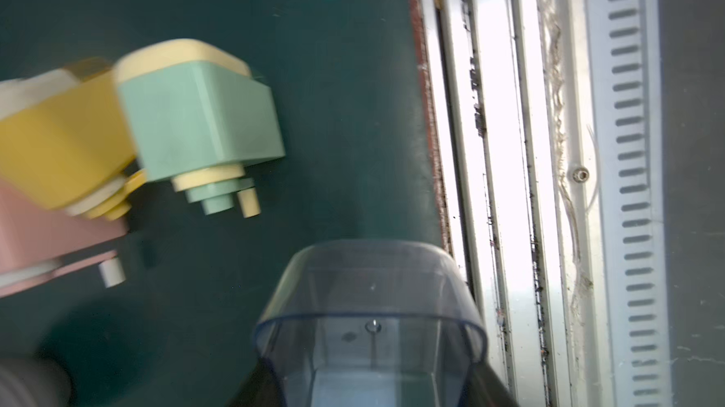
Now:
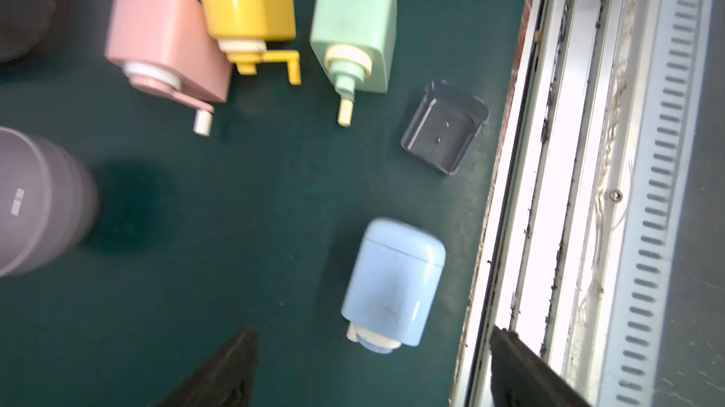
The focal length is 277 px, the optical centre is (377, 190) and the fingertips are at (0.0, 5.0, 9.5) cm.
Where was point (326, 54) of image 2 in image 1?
[175, 188]
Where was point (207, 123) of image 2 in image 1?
[117, 270]
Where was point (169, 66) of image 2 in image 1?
[24, 265]
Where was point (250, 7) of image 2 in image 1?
[68, 162]
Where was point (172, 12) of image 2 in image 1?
out of view
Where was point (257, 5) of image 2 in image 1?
[74, 154]
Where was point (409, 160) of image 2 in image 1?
[344, 220]
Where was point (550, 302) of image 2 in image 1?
[540, 305]
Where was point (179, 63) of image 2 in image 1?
[33, 254]
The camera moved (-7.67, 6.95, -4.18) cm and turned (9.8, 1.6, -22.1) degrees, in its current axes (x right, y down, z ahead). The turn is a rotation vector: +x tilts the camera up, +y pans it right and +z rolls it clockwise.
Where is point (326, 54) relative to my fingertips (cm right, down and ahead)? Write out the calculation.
Match in image 1: (175, 188)
Lens distortion: small
With the camera's turn undone = (175, 188) rotated by (-9.8, -1.6, 22.1) degrees = (172, 156)
Parallax in x = 172 - 326 = -154 px
Pixels from centre = 172 - 377 = -205 px
Depth = (focal length * move right - pixels from centre * move ahead) / parallax = (277 * (-7.67) - (-205) * (-4.18)) / (-154) = (-2124.59 - 856.9) / (-154) = -2981.49 / (-154) = 19.4 cm
Right of the camera: about -3.6 cm
Down from the camera: about -8.9 cm
From the fingertips = (right, down, depth) - fingertips = (-3.6, -8.9, 19.4) - (0.0, 5.0, 9.5) = (-3.6, -13.9, 9.9) cm
Between the fingers? no
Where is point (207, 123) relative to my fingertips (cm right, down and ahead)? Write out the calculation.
Match in image 1: (117, 270)
Lens distortion: small
With the camera's turn undone = (117, 270) rotated by (-9.8, -1.6, 22.1) degrees = (72, 211)
Parallax in x = 72 - 207 = -135 px
Pixels from centre = 72 - 377 = -305 px
Depth = (focal length * move right - pixels from centre * move ahead) / parallax = (277 * (-7.67) - (-305) * (-4.18)) / (-135) = (-2124.59 - 1274.9) / (-135) = -3399.49 / (-135) = 25.2 cm
Right of the camera: about -15.5 cm
Down from the camera: about -5.7 cm
From the fingertips = (right, down, depth) - fingertips = (-15.5, -5.7, 25.2) - (0.0, 5.0, 9.5) = (-15.5, -10.7, 15.7) cm
Between the fingers? no
